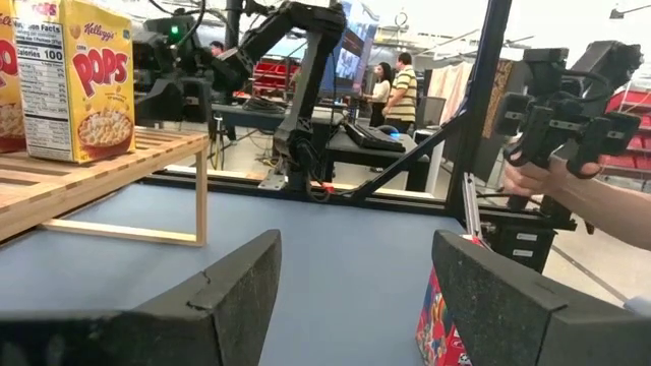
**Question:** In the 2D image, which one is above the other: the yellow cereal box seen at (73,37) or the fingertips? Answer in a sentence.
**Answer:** In the 2D image, the yellow cereal box seen at (73,37) is above the fingertips.

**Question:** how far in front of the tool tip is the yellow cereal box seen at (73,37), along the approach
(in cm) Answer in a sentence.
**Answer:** For the fingertips to be even with the yellow cereal box seen at (73,37), the arm must advance 16 centimeters.

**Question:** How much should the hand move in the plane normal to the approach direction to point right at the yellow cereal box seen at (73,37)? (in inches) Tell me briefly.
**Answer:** Go 8 inches to the left and 3 inches up.

